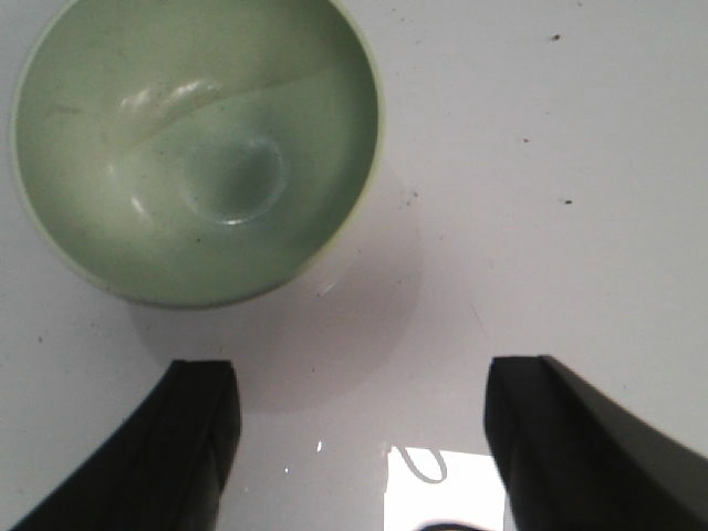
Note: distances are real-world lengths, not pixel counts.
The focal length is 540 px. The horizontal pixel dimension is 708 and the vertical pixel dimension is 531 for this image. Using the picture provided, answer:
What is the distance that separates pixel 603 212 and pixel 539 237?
0.033 metres

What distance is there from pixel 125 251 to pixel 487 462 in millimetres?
176

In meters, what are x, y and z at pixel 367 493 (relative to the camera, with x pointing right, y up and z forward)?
(0.007, -0.103, 0.234)

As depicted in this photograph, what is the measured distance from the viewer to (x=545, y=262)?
0.826 ft

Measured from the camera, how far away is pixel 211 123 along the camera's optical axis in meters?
0.262

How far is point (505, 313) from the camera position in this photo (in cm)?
24.8

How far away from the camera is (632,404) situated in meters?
0.242

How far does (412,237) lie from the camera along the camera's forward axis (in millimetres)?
253

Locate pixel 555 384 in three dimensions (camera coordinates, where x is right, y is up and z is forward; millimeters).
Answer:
(38, -24, 100)

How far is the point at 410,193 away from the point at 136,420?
185mm

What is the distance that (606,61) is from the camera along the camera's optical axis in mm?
269

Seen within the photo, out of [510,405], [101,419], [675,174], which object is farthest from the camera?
[675,174]

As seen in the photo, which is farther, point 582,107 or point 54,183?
point 582,107

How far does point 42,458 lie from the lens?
23.5cm

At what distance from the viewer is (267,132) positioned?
26.2 centimetres

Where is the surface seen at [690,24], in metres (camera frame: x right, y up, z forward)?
(0.170, 0.114, 0.274)

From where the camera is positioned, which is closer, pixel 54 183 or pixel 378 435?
pixel 54 183

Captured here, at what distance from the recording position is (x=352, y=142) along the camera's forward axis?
0.746 ft

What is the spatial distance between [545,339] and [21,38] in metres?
0.288

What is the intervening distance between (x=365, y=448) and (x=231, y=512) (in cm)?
6.2

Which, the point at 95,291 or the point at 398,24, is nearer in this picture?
the point at 95,291

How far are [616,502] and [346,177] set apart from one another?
16.7 centimetres

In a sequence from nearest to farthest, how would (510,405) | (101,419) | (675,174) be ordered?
(510,405) < (101,419) < (675,174)
